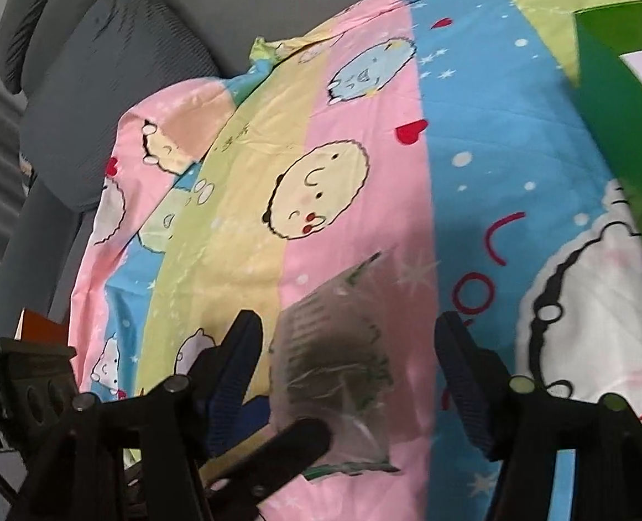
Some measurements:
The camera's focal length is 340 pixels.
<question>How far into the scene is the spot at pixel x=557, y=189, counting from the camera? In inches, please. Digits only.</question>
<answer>6.0</answer>
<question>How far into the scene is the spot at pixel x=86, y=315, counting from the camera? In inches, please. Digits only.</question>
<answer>17.8</answer>
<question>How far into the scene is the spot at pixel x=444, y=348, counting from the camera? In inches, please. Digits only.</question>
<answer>4.1</answer>
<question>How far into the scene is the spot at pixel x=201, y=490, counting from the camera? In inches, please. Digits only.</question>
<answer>2.1</answer>
